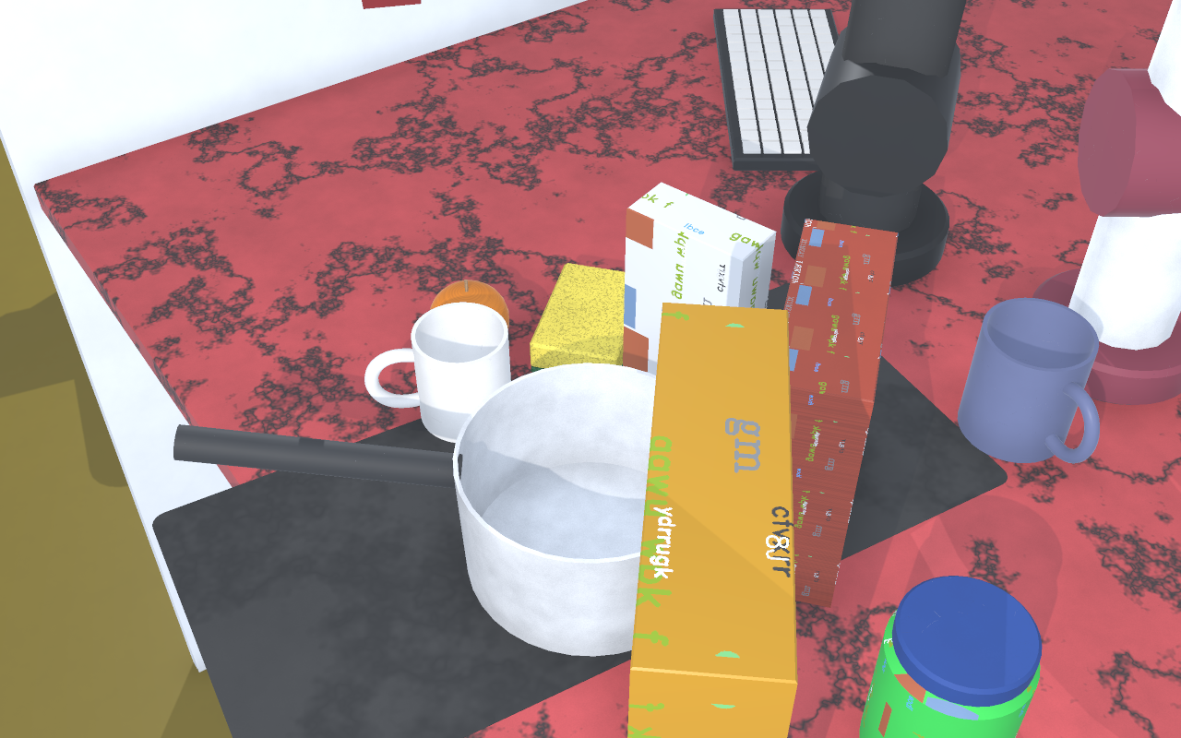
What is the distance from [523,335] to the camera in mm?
1013

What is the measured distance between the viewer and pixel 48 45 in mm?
1106

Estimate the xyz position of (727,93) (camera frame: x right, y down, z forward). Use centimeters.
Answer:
(13.7, -27.5, 126.1)

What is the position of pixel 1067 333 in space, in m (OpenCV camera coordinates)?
(0.341, -0.025, 0.905)

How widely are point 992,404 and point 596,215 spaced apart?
404 millimetres

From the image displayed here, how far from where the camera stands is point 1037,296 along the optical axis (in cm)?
99.4

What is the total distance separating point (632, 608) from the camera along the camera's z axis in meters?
0.760

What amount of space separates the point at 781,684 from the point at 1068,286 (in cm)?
66.8

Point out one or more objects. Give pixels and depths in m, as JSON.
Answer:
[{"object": "mug", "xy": [1026, 396], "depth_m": 0.867}, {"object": "pot", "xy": [527, 484], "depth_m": 0.888}]

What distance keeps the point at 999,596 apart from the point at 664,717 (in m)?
0.290

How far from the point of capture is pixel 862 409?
0.695 m

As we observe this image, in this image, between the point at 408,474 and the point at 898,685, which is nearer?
the point at 898,685

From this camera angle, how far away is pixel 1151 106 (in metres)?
0.823

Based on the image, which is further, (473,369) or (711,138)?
(711,138)

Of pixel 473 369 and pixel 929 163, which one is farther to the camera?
pixel 929 163

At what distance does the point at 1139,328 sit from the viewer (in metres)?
0.934

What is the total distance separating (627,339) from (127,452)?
0.765 m

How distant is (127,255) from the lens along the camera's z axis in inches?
42.91
